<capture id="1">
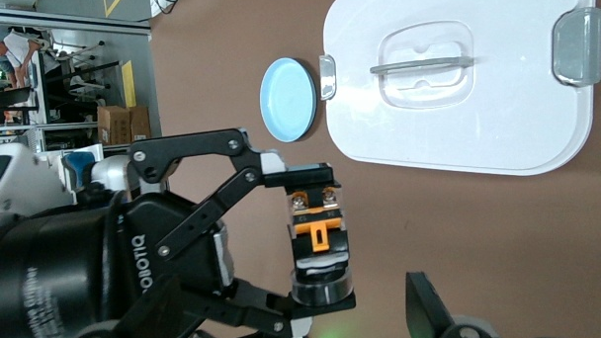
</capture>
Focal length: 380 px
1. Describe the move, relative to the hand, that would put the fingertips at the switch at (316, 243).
Right 0.4 inches / up 0.1 inches / forward 1.4 inches
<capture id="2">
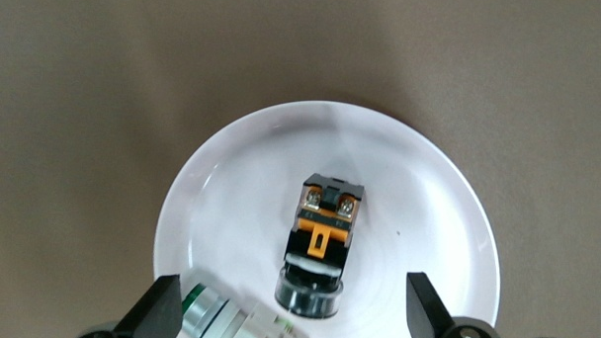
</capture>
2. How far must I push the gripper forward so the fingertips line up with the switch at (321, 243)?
0.7 inches
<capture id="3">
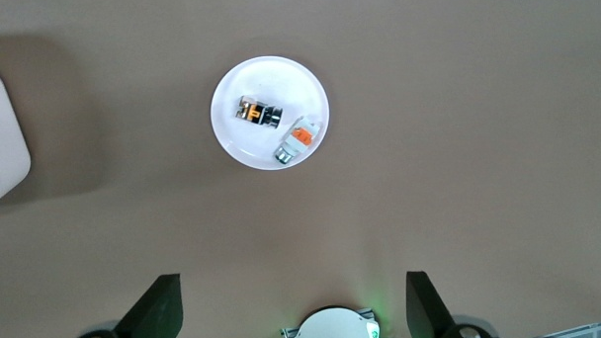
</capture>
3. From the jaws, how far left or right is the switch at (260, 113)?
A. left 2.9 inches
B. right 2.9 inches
A
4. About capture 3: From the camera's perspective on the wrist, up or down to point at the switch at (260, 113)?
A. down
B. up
B
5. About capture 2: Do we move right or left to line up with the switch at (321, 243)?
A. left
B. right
B
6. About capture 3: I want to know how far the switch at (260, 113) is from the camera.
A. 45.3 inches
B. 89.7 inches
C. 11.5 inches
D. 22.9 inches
D
